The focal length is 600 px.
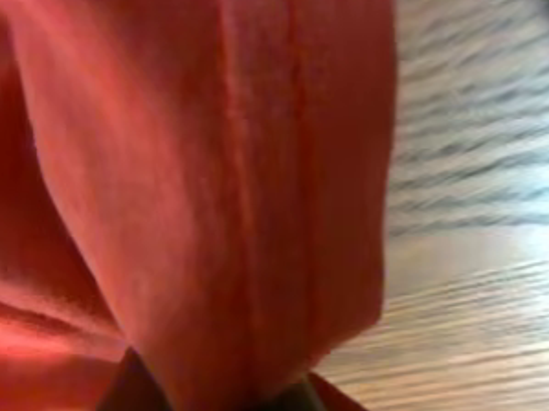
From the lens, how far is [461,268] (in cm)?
11.7

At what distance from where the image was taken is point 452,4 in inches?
3.72

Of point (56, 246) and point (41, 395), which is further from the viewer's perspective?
point (41, 395)

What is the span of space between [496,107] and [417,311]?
44 mm

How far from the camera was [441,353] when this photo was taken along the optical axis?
5.05 inches

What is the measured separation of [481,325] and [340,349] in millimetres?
29

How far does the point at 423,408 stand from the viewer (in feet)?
0.449

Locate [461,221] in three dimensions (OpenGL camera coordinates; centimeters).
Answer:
(3.4, -0.3, -11.2)

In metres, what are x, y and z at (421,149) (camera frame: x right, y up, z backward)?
(0.025, 0.010, -0.106)

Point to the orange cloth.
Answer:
(232, 160)

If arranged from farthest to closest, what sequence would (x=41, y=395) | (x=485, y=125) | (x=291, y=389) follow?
(x=41, y=395), (x=485, y=125), (x=291, y=389)

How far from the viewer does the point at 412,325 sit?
126mm

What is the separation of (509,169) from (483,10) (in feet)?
0.091

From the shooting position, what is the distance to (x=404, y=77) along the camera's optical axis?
3.95 inches

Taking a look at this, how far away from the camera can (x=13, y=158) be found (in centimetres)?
10.5

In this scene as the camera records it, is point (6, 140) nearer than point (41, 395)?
Yes

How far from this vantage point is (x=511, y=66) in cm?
9.8

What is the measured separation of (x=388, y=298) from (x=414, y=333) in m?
0.010
